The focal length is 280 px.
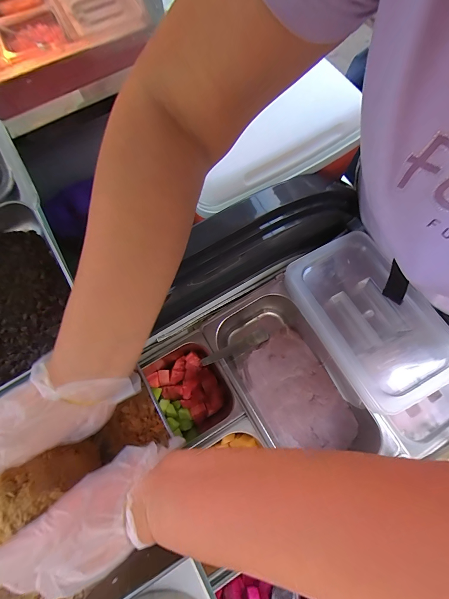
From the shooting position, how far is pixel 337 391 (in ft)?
1.698

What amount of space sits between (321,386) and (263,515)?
38.6 centimetres

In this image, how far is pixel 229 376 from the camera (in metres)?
0.475

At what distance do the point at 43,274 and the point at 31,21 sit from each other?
2.039 ft

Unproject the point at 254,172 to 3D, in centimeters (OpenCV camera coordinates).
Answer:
(4.3, -18.1, 40.6)

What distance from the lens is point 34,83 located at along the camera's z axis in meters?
0.611

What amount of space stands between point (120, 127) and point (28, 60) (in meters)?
0.593

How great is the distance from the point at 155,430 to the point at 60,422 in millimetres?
105

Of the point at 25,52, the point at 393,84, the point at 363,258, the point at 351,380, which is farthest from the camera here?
the point at 25,52

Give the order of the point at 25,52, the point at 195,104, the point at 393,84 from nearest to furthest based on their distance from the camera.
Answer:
1. the point at 393,84
2. the point at 195,104
3. the point at 25,52

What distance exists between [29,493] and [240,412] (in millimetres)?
304

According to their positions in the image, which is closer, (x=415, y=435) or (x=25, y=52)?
(x=415, y=435)

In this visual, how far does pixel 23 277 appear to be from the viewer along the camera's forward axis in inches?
12.81

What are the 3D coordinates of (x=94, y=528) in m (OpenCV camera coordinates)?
(-0.081, 0.142, 0.176)

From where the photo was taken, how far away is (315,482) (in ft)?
0.602

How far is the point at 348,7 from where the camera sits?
0.560 feet

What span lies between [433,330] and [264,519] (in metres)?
0.412

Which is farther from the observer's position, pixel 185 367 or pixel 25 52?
pixel 25 52

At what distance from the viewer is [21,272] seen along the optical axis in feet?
1.072

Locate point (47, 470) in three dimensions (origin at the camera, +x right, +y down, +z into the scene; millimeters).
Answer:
(-144, 138, 231)

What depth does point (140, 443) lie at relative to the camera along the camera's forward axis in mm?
291

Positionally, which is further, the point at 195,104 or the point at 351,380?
the point at 351,380

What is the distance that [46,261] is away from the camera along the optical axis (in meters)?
0.339
